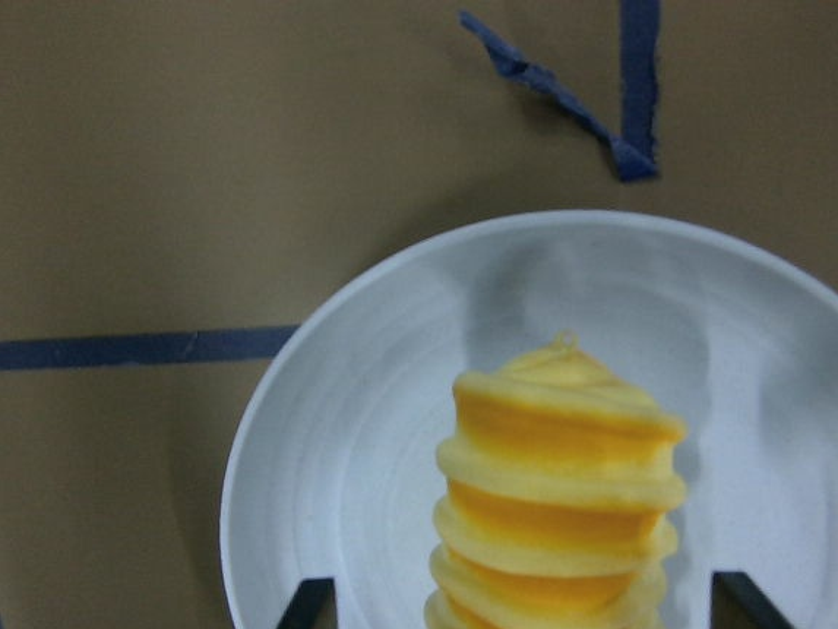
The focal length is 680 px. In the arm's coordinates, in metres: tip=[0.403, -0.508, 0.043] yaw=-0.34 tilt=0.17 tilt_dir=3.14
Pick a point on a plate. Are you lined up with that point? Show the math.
Plate: pixel (806, 460)
Spot straight below the gripper: (519, 596)
Gap right in the picture ~ 0.076 m
Gap up in the picture ~ 0.020 m
Picture right, in the arm's axes = (cos(yaw), sin(yaw)) = (cos(-0.34), sin(-0.34)) = (0.943, -0.333)
Picture up, in the arm's axes = (-sin(yaw), cos(yaw)) = (0.333, 0.943)
Move = gap right * picture right + gap up * picture up = 0.076 * (0.943, -0.333) + 0.020 * (0.333, 0.943) = (0.078, -0.006) m
New position = tip + move = (0.403, -0.508) + (0.078, -0.006) = (0.481, -0.514) m
Length of the move = sqrt(0.078**2 + (-0.006)**2) = 0.078 m
Lined up (within 0.02 m)? 0.078 >= 0.02, so no
